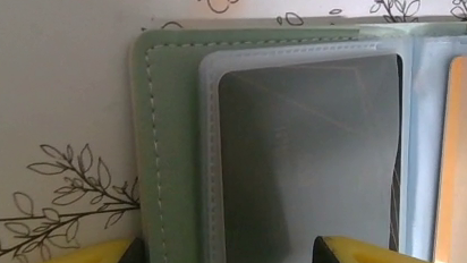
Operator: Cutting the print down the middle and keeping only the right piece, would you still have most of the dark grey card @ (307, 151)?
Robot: yes
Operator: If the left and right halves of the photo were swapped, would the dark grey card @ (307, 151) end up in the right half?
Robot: no
